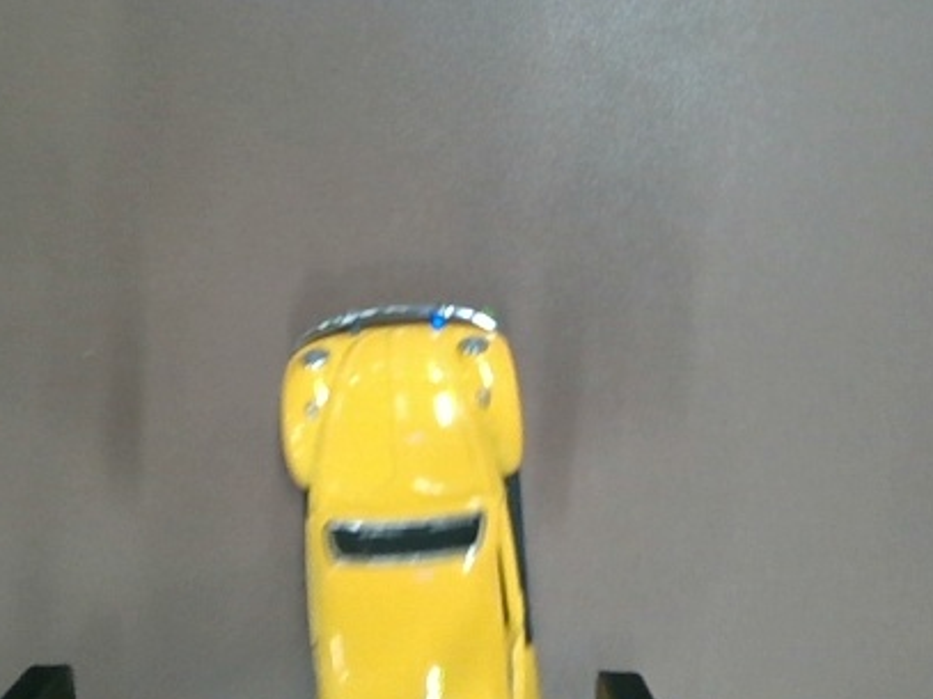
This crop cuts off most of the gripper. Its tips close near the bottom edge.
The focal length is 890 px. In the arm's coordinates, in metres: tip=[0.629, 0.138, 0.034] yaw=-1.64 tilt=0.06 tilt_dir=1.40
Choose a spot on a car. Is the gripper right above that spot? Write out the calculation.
Car: at (413, 583)
Spot straight below the gripper: (344, 690)
Gap right in the image ≈ 0.013 m
Gap up in the image ≈ 0.023 m
Image right, in the arm's axes = (cos(yaw), sin(yaw)) = (cos(-1.64), sin(-1.64)) = (-0.069, -0.998)
Image up, in the arm's axes = (-sin(yaw), cos(yaw)) = (0.998, -0.069)
Move = gap right × image right + gap up × image up = 0.013 × (-0.069, -0.998) + 0.023 × (0.998, -0.069) = (0.022, -0.015) m
Target = tip + move = (0.629, 0.138) + (0.022, -0.015) = (0.651, 0.123) m
Length of the move = √(0.022² + (-0.015)²) = 0.027 m
Lined up (within 0.02 m)? 0.027 ≥ 0.02, so no
